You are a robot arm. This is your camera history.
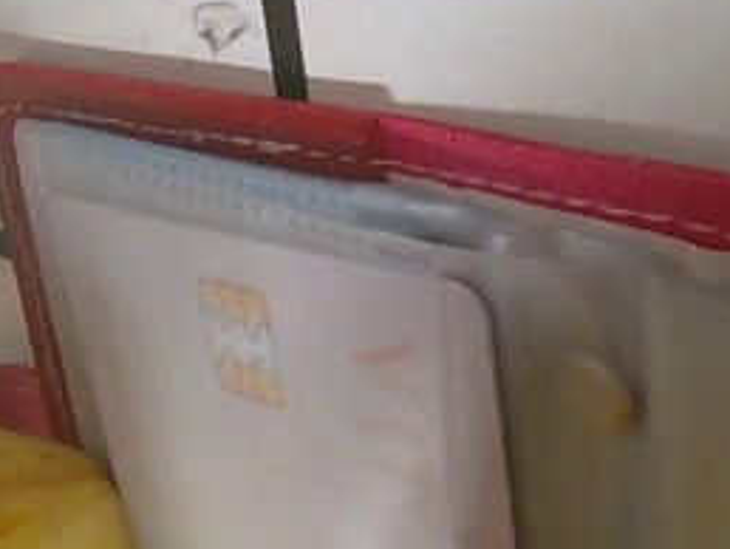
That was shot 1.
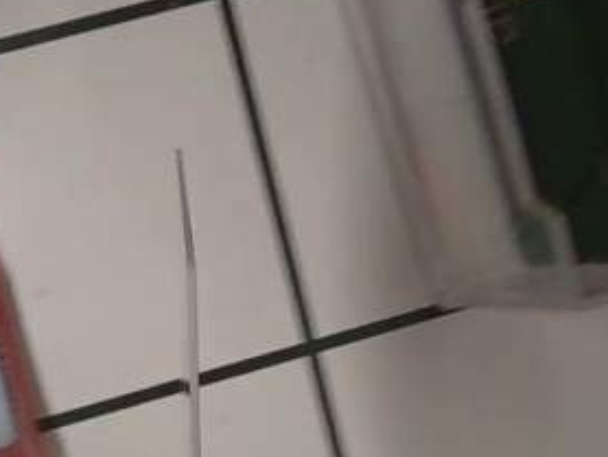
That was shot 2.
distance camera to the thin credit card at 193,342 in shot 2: 0.23 metres.
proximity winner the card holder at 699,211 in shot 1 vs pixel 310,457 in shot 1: The card holder at 699,211 in shot 1.
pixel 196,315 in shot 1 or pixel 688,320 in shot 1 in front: Pixel 688,320 in shot 1.
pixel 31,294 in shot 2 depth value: 0.22 metres.
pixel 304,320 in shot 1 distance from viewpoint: 0.09 metres.
